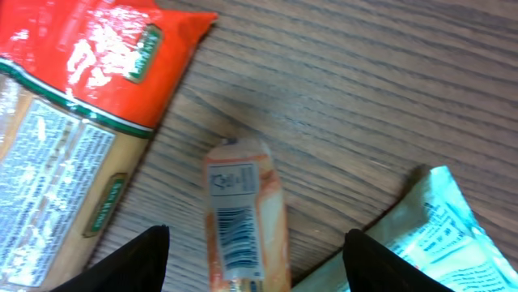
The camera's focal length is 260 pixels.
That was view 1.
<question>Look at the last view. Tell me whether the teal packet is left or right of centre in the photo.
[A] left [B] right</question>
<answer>[B] right</answer>
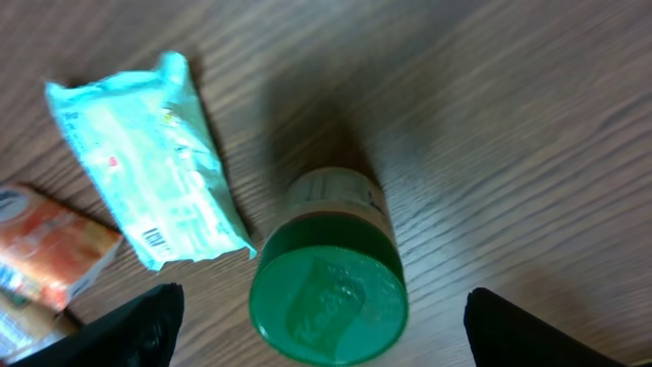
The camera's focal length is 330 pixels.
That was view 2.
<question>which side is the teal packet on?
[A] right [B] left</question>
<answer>[B] left</answer>
